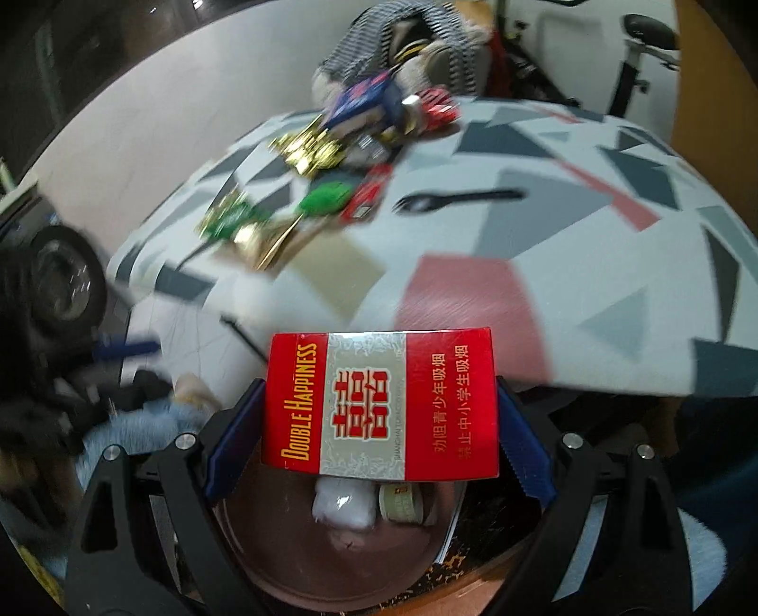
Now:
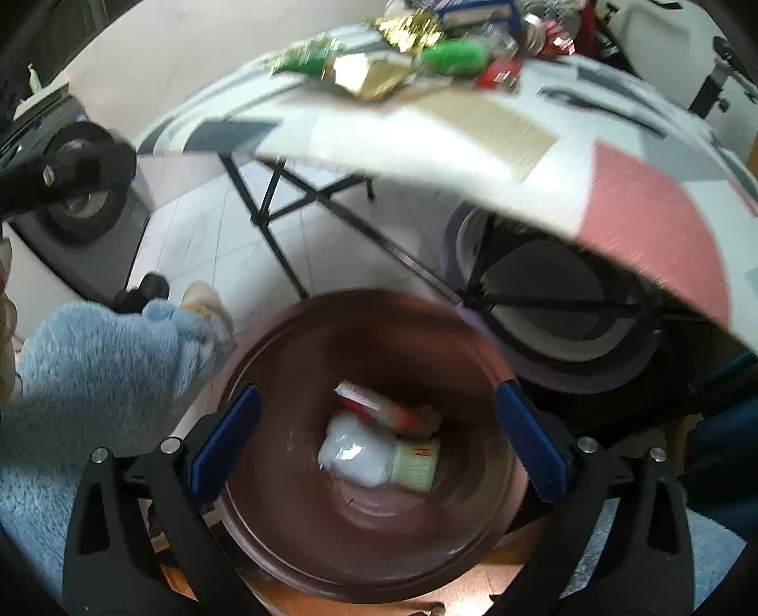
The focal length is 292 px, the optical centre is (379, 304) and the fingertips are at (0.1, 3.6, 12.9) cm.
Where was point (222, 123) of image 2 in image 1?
[177, 272]
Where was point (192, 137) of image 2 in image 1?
[158, 280]
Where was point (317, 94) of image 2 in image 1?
[233, 256]
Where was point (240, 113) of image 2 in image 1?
[189, 263]
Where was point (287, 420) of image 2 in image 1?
[280, 488]
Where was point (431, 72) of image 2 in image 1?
[310, 215]
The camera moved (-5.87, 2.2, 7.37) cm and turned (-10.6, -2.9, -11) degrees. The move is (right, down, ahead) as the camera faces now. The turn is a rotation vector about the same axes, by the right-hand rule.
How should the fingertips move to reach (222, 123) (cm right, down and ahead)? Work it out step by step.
Same point in image 1: (177, 272)
Lens distortion: too large to triangulate
Depth by eye: about 16.1 cm
Right of the camera: about -11.5 cm
Down from the camera: about -13.3 cm
From the fingertips = (right, down, depth) - fingertips = (-11.5, -13.3, 16.1) - (0.1, 3.6, 12.9) = (-11.6, -16.9, 3.2) cm
Between the fingers? no
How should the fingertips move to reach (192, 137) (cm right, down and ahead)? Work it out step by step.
Same point in image 1: (158, 280)
Lens distortion: too large to triangulate
Depth by eye: about 17.3 cm
Right of the camera: about -15.3 cm
Down from the camera: about -13.7 cm
From the fingertips = (right, down, depth) - fingertips = (-15.3, -13.7, 17.3) - (0.1, 3.6, 12.9) = (-15.4, -17.3, 4.4) cm
Between the fingers? no
